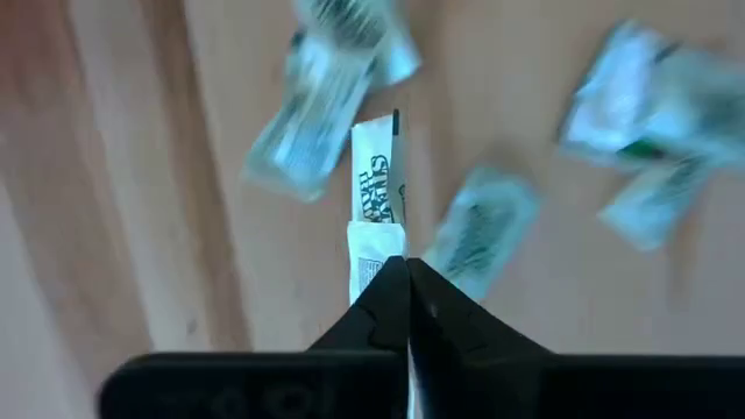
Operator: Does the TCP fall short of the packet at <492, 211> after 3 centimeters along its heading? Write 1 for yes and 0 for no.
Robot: 1
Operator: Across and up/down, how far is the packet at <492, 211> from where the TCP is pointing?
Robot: Right: 4.0 centimeters / up: 0.1 centimeters.
